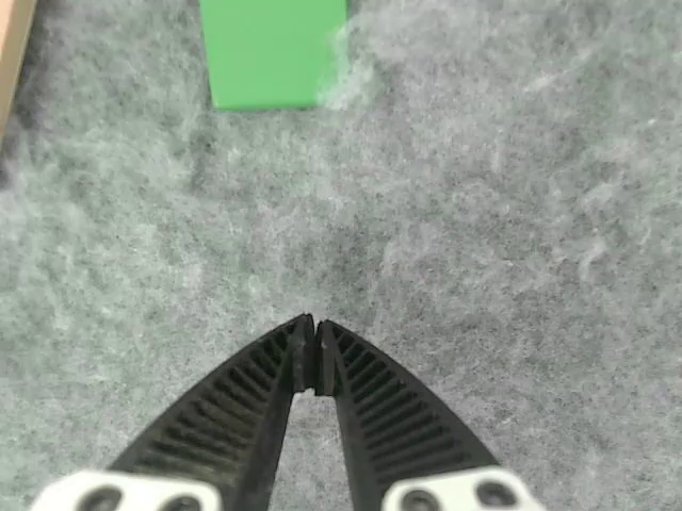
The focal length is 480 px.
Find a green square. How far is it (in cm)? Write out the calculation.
Pixel: (276, 54)
Edges: (206, 55), (343, 55)
Span in pixels = 343 - 206 = 137 px
Actual span: about 3.3 cm
Distance from the camera = focal length * actual span / span in pixels = 480 * 3.3 / 137 = 11.6 cm
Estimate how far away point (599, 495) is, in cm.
16.8
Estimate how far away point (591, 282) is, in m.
0.151
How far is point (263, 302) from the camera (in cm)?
14.0
